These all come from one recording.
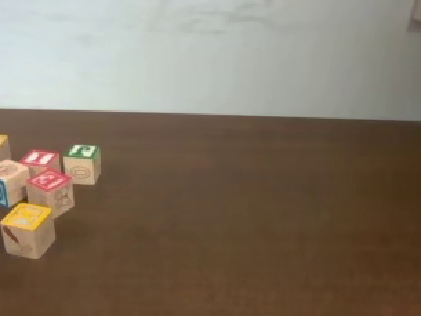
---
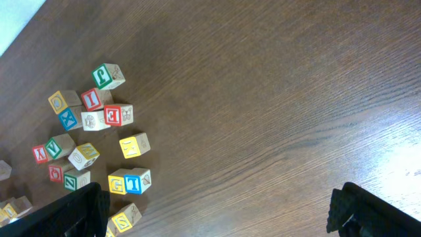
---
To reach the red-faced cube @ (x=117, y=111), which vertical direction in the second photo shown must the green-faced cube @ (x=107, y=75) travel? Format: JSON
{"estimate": "down"}
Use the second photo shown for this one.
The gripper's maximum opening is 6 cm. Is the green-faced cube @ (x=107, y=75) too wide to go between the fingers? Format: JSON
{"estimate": false}
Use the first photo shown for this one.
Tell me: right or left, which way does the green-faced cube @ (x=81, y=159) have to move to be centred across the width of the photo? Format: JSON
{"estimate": "right"}
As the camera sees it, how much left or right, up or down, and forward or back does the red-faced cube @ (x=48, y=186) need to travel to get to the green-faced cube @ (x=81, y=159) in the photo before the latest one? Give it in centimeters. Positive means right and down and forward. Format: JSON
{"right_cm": 1.9, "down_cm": -2.5, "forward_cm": 4.7}
